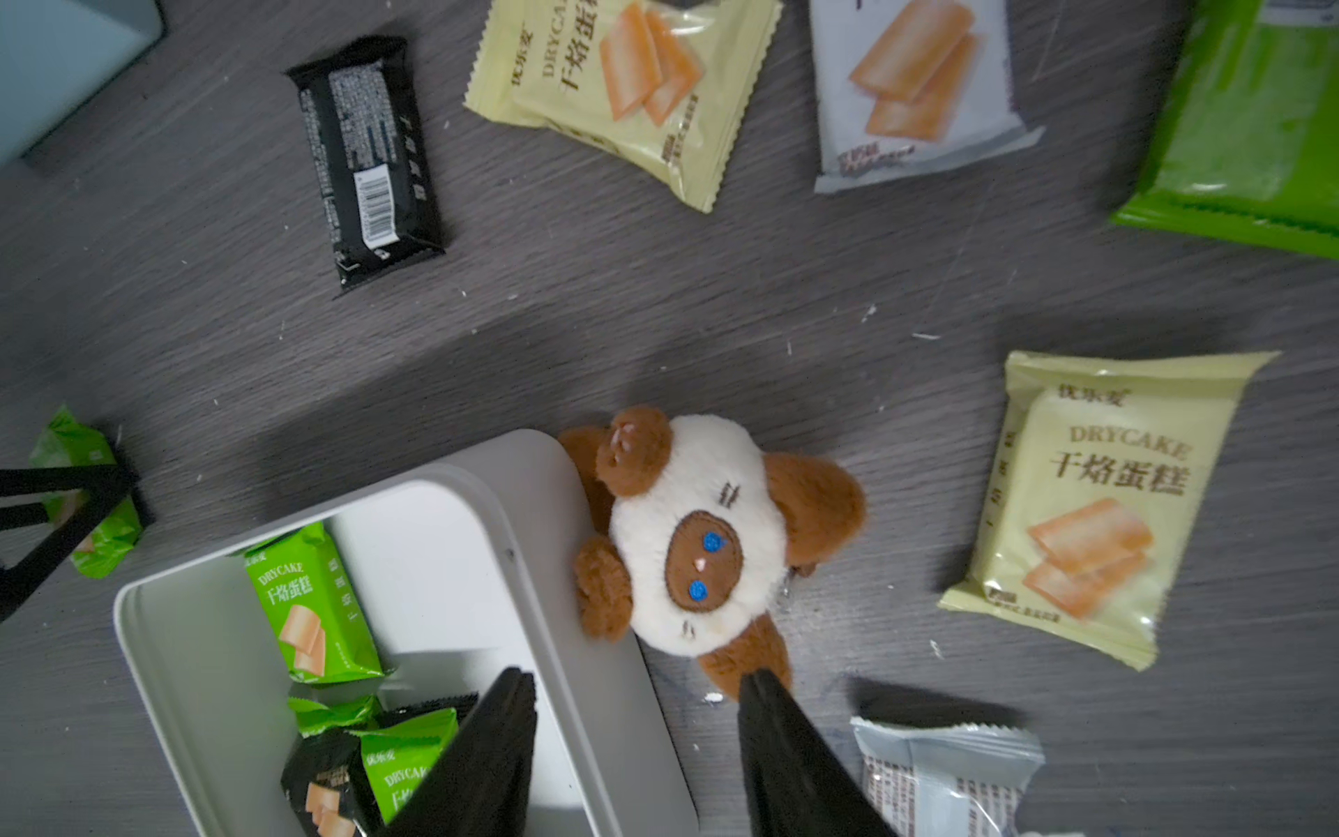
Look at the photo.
> Give the plush toy's coordinates in the camera frame, in cm, with axes x right, y down, z forward.
(1.9, 2.6, 13.6)
